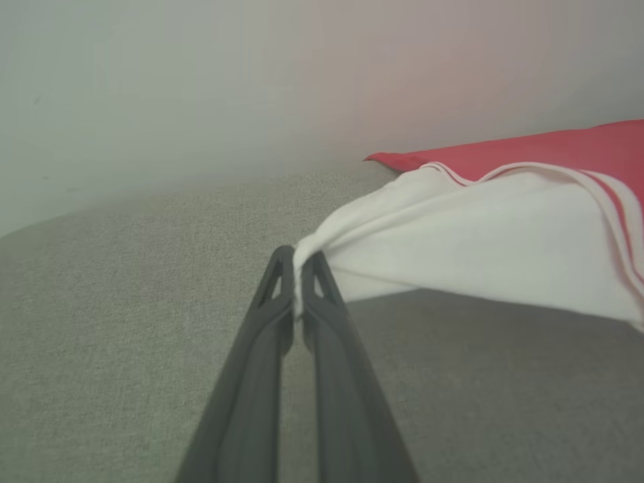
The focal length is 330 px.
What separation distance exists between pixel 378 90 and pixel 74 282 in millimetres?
394

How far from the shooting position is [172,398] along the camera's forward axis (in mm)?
186

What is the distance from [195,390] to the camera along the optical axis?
0.19 metres

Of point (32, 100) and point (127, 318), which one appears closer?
point (127, 318)

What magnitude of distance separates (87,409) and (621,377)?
11.82 inches

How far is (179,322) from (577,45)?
54.9 cm

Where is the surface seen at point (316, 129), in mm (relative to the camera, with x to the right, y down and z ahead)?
(-7, -157, 452)

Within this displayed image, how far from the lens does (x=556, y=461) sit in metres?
0.15

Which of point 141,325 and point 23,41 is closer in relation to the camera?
point 141,325

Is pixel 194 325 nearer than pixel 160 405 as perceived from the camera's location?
No

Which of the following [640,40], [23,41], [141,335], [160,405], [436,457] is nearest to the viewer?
[436,457]

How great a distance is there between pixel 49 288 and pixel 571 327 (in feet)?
1.24

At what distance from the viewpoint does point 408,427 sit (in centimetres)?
16.8

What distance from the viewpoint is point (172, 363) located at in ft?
0.66

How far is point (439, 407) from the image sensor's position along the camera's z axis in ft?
0.57

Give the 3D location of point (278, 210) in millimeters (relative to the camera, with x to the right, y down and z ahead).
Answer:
(-41, -29, 301)

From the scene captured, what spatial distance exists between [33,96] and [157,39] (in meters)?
0.17

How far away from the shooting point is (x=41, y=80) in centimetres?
35.2

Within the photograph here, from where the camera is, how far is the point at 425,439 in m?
0.16

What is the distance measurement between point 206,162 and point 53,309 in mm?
285

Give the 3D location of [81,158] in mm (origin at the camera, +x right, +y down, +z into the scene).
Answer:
(-317, -109, 412)

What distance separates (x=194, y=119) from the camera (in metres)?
0.42

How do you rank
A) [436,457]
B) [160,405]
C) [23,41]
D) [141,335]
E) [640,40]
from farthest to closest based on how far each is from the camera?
[640,40] > [23,41] > [141,335] > [160,405] > [436,457]
